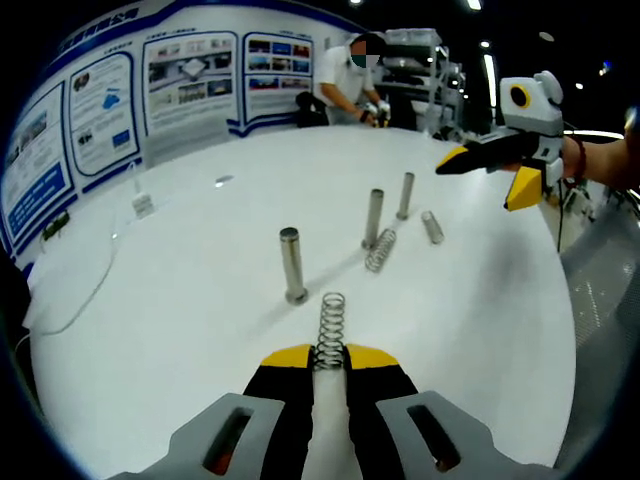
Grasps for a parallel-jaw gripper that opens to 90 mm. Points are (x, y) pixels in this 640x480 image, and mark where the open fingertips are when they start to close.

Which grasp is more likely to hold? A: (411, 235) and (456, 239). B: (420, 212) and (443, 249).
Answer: A

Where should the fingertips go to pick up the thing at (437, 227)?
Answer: [[409, 235], [450, 228]]

